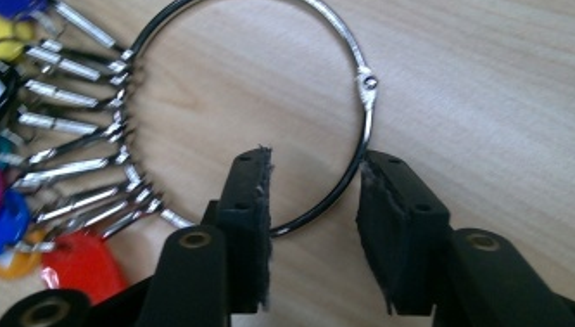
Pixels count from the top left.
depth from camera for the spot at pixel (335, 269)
0.118 metres
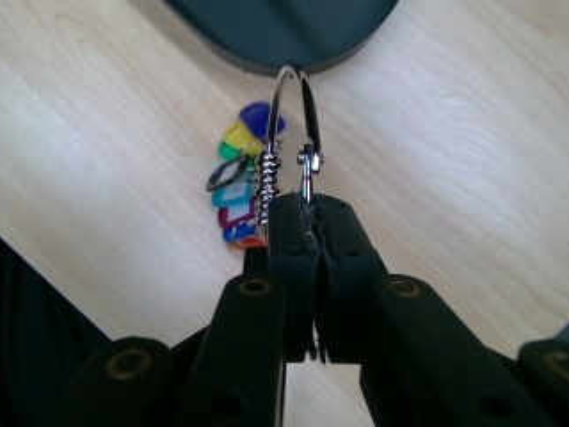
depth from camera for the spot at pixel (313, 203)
0.122 metres
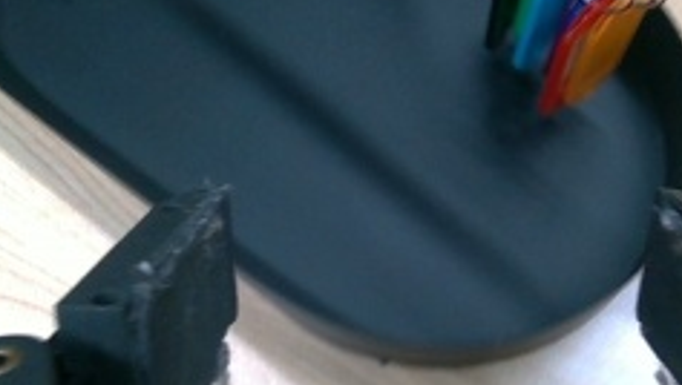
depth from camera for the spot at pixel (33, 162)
0.228 metres
